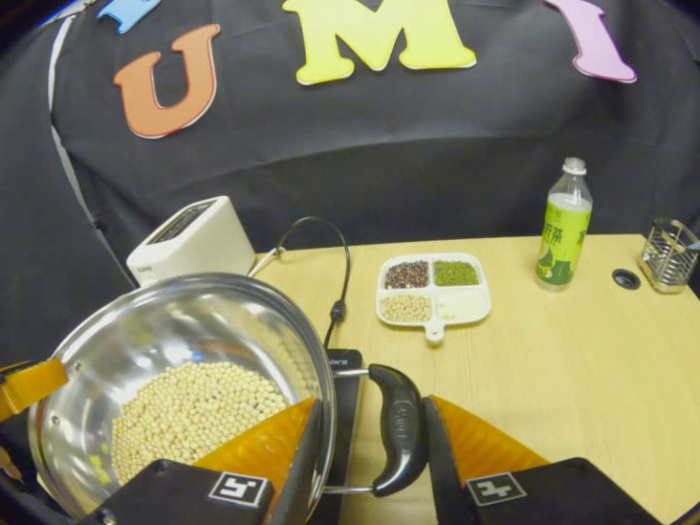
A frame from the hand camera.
Before I do anything, I need to know how wide the divided tray is.
A) 0.163 meters B) 0.282 meters
A
Looking at this photo, is the bottle or the divided tray farther from where the picture was taken?
A) the divided tray B) the bottle
A
